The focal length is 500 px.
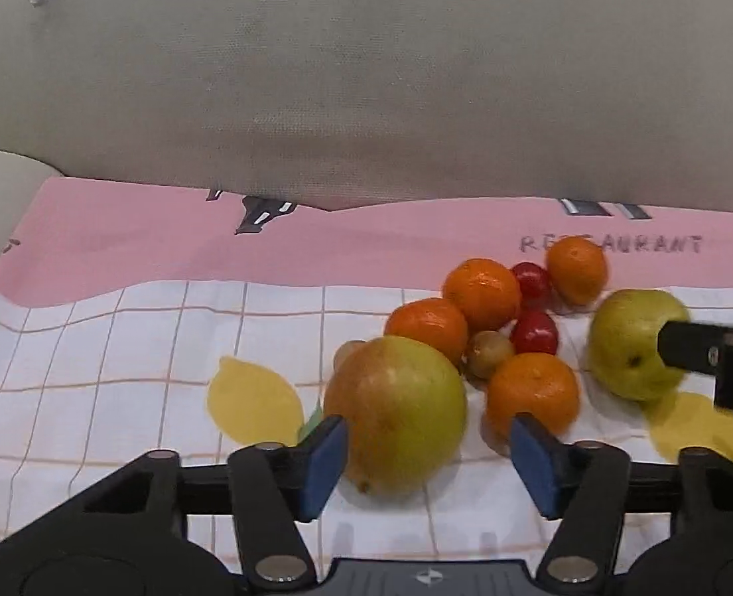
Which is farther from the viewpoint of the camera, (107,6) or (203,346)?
(107,6)

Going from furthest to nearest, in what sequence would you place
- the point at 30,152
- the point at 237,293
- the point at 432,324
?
the point at 30,152, the point at 237,293, the point at 432,324

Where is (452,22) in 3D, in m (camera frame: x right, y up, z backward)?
(0.061, 0.214, -0.339)

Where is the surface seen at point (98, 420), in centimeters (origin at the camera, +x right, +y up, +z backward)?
(-14.9, -6.5, -23.9)

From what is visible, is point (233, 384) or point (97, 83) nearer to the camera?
point (233, 384)

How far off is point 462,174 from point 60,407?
1.112 ft

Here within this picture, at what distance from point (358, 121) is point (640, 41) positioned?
25.4 centimetres

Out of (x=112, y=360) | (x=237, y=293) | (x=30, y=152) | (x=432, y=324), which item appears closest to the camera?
(x=432, y=324)

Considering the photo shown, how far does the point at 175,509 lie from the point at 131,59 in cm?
39.5

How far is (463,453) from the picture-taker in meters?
0.23

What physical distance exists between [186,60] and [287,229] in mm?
173

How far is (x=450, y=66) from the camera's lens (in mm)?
353

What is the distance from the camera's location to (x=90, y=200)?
367mm

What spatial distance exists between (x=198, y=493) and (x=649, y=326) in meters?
0.21

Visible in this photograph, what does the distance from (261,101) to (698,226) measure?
387 mm

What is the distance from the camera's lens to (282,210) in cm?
38.5

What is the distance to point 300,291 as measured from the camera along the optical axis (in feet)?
0.99

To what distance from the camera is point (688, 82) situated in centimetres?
34.7

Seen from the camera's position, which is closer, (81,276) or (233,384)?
(233,384)

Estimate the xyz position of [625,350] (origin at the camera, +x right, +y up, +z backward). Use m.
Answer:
(0.127, -0.026, -0.221)

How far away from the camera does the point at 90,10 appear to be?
32.8 cm

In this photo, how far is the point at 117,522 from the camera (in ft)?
0.22

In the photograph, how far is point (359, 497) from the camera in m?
0.21
